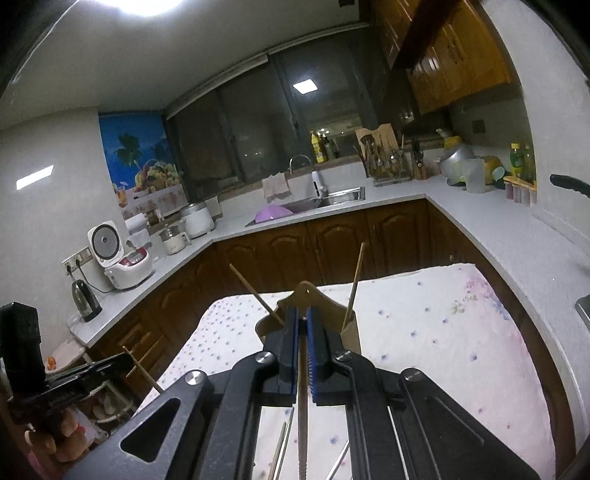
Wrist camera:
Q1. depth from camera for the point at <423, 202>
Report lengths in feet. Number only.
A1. 3.6

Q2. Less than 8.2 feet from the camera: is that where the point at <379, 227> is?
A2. Yes.

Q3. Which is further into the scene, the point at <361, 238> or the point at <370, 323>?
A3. point at <361, 238>

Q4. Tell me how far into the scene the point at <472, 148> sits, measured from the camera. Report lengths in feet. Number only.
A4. 3.7

